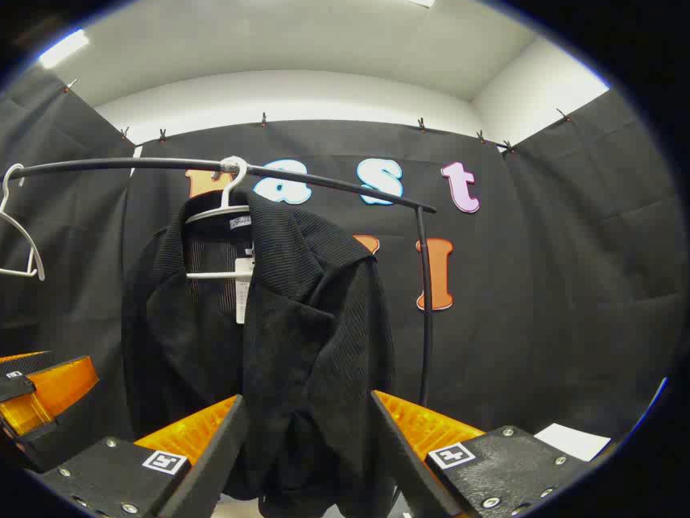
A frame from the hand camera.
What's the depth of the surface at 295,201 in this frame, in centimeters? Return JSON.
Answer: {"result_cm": 105.6}
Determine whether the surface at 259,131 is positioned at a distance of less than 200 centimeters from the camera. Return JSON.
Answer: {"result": true}
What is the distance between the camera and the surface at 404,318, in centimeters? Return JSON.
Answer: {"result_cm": 92.9}
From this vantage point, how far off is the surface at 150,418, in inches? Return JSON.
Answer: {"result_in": 9.5}
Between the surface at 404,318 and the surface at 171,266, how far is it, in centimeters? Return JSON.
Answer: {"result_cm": 83.0}
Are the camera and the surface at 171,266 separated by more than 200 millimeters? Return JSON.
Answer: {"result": true}
